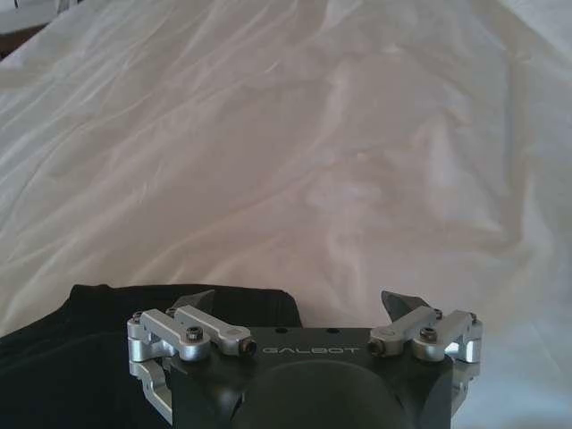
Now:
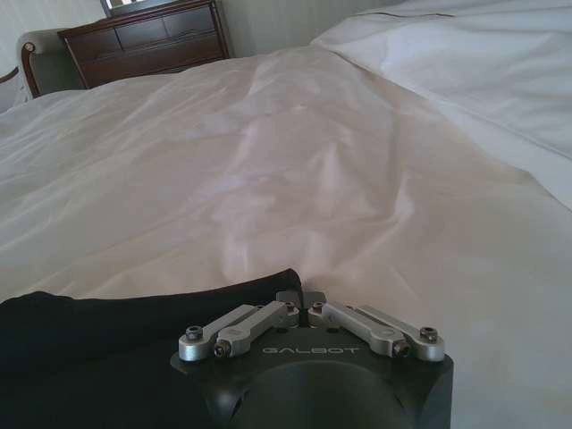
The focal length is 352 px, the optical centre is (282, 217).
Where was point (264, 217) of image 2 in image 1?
[368, 213]
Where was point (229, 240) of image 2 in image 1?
[333, 239]
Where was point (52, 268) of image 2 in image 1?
[159, 246]
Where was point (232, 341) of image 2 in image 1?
moved
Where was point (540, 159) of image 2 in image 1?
out of view
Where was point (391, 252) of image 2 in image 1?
[526, 300]
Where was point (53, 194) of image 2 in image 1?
[139, 150]
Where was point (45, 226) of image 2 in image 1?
[141, 193]
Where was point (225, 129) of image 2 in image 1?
[309, 74]
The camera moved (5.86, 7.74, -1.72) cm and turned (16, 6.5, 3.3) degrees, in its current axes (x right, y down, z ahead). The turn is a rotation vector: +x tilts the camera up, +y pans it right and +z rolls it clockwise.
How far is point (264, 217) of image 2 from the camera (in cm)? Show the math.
In image 1: (368, 213)
Lens distortion: small
Without the rotation = (368, 213) rotated by (-16, -6.5, -3.3) degrees = (331, 309)
Disparity in y = 309 − 217 = 92 px
Pixels from centre = 309 − 217 = 92 px
Depth = (focal length × move down − pixels from centre × move ahead) ÷ disparity = (352 × 7.74 − 92 × (-1.72)) ÷ 92 = (2724.48 − (-158.24)) ÷ 92 = 2882.72 ÷ 92 = 31.3 cm
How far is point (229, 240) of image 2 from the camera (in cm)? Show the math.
In image 1: (333, 239)
Lens distortion: small
Without the rotation = (333, 239) rotated by (-16, -6.5, -3.3) degrees = (298, 339)
Disparity in y = 339 − 240 = 99 px
Pixels from centre = 339 − 217 = 122 px
Depth = (focal length × move down − pixels from centre × move ahead) ÷ disparity = (352 × 7.74 − 122 × (-1.72)) ÷ 99 = (2724.48 − (-209.84)) ÷ 99 = 2934.32 ÷ 99 = 29.6 cm
